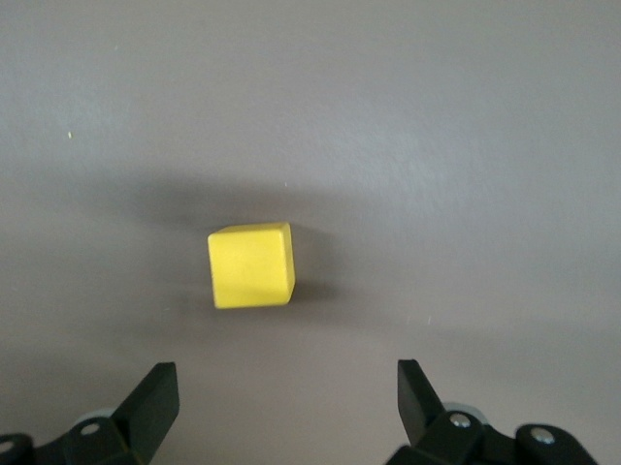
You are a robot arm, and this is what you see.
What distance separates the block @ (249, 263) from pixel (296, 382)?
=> 11.5 cm.
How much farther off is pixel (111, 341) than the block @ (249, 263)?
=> 5.4 cm.
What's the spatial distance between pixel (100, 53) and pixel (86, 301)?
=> 19.2 cm.
